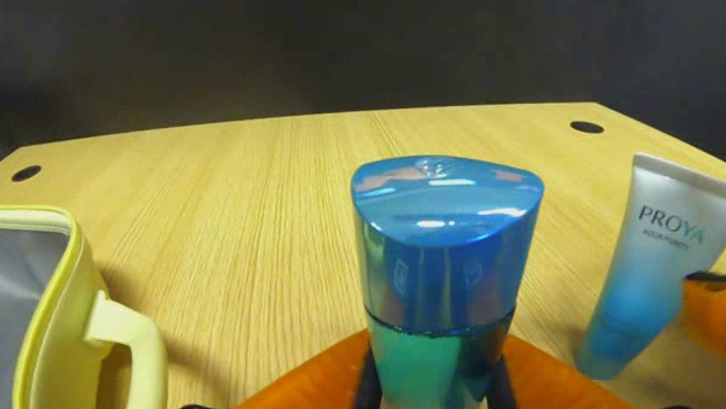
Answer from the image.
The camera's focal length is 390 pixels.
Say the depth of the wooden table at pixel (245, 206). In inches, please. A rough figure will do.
14in.
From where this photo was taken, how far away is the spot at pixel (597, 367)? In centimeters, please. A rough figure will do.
17cm.
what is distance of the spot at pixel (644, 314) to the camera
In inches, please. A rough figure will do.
5in.
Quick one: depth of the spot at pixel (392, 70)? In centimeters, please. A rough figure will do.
56cm.
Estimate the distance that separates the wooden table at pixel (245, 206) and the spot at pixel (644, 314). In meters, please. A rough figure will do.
0.34m.
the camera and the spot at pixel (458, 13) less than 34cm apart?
No.
